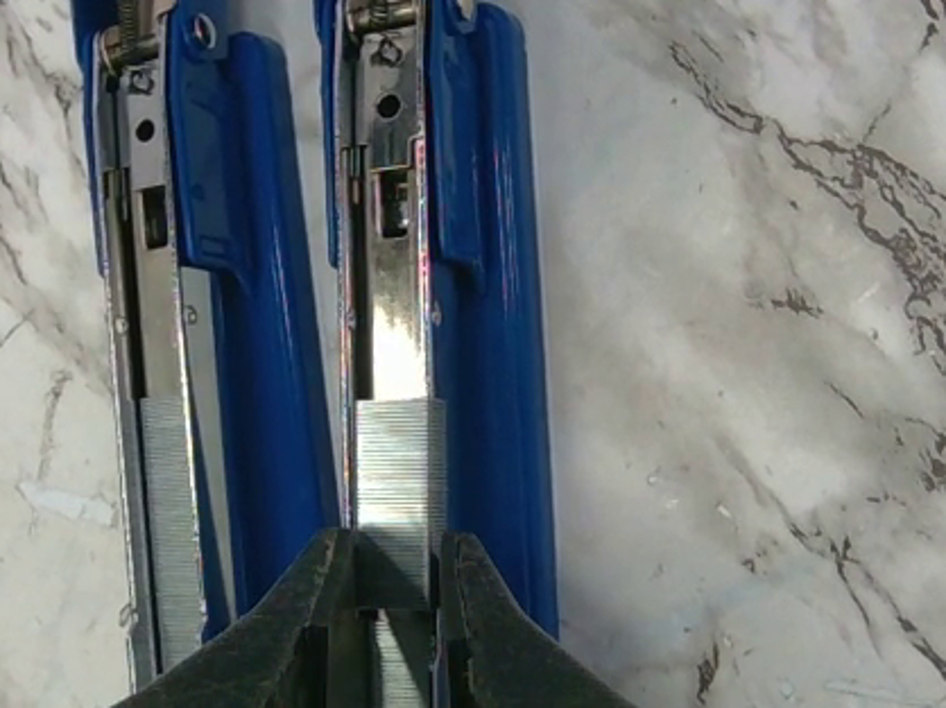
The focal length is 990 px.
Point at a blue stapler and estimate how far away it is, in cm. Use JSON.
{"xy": [191, 127], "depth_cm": 17.1}
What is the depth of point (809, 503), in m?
0.162
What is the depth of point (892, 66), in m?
0.154
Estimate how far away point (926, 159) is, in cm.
15.3
